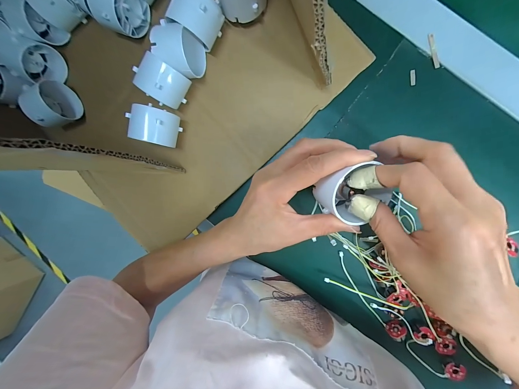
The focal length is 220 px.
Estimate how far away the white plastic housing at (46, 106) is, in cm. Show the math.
Edge pixels: (18, 103), (82, 104)
Real size ~ 7.9 cm
Size in pixels = sqrt((82 - 18)**2 + (104 - 103)**2) = 64 px
Distance from the camera = focal length * real size / size in pixels = 220 * 7.9 / 64 = 27.2 cm
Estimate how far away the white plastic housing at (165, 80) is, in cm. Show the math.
Edge pixels: (134, 66), (185, 103)
Real size ~ 6.8 cm
Size in pixels = sqrt((185 - 134)**2 + (103 - 66)**2) = 63 px
Distance from the camera = focal length * real size / size in pixels = 220 * 6.8 / 63 = 23.7 cm
